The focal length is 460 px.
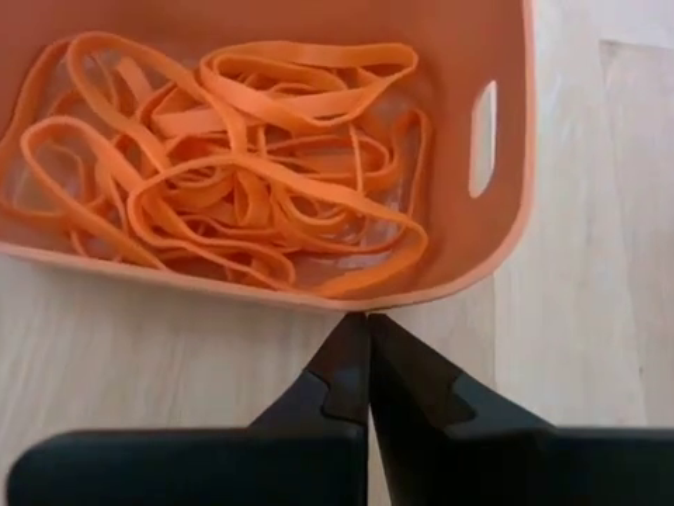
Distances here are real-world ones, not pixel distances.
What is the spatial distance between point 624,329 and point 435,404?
114 millimetres

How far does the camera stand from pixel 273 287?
123 mm

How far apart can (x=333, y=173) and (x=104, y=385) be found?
8.9cm

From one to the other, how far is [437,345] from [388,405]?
0.061 meters

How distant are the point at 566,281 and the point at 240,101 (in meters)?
0.117

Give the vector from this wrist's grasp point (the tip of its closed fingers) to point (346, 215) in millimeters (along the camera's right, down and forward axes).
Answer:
(-5, -29, 16)

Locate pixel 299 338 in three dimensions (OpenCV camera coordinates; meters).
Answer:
(-0.011, 0.026, 0.137)

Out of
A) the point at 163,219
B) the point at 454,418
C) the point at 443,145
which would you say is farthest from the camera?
the point at 443,145

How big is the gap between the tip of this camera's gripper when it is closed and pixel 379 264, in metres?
0.024

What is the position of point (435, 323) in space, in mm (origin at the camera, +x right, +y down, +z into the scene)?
(31, 22, 143)

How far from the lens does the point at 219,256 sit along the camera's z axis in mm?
121

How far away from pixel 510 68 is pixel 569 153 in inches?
2.86

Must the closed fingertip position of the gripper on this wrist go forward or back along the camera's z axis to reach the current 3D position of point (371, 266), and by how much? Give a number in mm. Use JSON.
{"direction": "forward", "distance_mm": 23}

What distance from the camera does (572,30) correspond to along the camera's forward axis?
0.192 meters

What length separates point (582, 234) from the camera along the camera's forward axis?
15.9 cm

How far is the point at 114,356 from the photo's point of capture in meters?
0.130

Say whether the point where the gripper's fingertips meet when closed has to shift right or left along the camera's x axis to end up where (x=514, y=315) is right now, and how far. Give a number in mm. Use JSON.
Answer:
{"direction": "right", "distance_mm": 49}

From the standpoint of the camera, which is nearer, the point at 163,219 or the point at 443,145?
the point at 163,219

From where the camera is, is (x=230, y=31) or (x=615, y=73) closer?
(x=230, y=31)

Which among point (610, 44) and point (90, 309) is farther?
point (610, 44)

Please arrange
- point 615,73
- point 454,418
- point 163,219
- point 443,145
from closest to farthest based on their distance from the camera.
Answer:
point 454,418, point 163,219, point 443,145, point 615,73

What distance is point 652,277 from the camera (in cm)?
15.6

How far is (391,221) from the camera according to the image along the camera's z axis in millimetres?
121

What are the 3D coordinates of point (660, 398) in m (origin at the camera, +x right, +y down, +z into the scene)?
(0.099, 0.045, 0.141)

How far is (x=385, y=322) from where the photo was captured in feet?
0.324

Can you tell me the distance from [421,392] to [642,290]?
0.123m

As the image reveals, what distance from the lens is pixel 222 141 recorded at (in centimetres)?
12.7
